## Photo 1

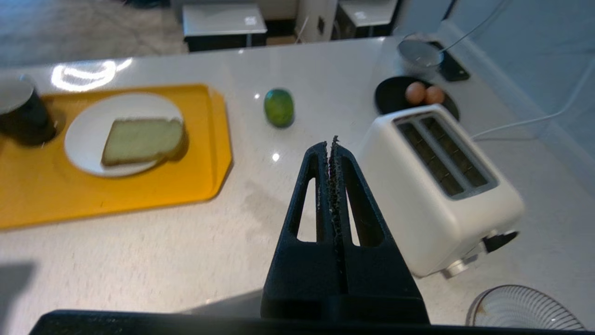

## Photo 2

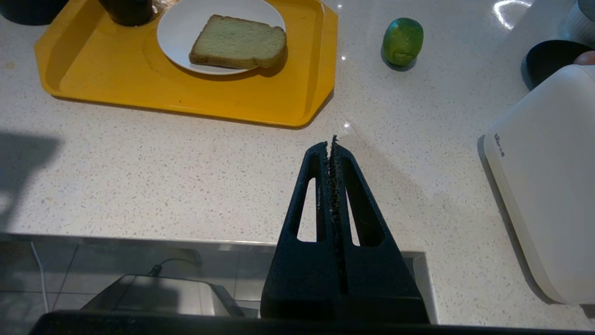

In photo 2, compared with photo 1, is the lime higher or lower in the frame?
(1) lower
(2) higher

(2) higher

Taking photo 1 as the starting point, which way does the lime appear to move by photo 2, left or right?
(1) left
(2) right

(2) right

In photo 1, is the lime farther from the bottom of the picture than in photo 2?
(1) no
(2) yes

(1) no

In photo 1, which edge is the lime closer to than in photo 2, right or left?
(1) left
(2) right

(1) left

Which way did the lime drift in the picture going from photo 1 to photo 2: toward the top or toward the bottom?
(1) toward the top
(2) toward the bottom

(1) toward the top

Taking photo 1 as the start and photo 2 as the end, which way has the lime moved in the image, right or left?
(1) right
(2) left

(1) right

